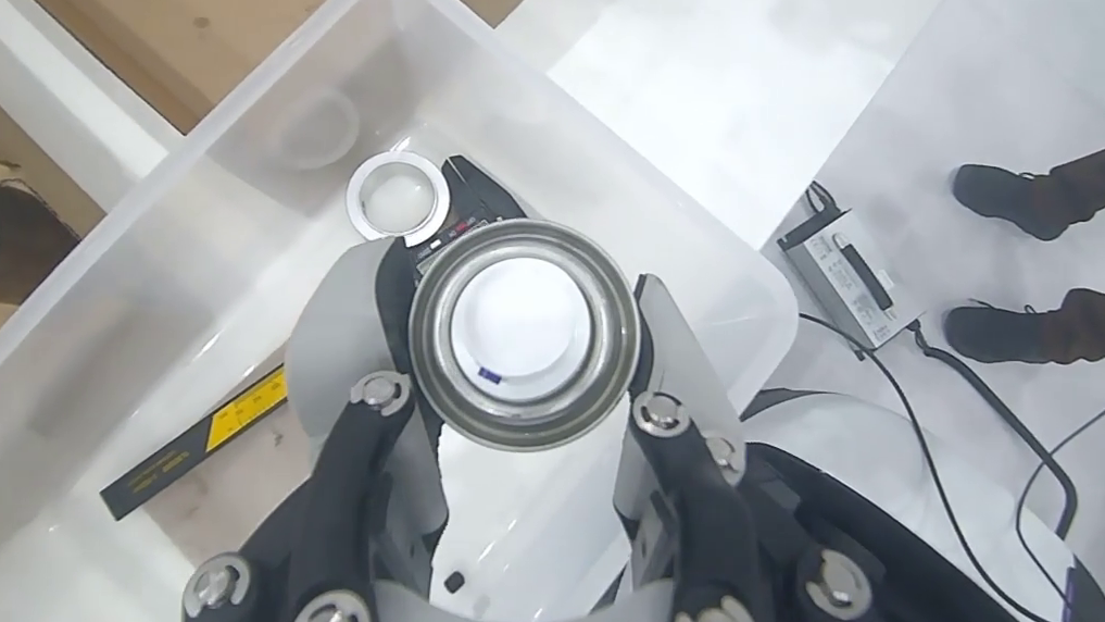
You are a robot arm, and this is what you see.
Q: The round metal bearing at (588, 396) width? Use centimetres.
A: 5.0 centimetres
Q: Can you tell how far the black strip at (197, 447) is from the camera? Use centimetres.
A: 23.5 centimetres
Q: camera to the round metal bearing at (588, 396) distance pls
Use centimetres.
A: 10.8 centimetres
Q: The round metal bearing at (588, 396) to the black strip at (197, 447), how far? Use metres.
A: 0.214 metres
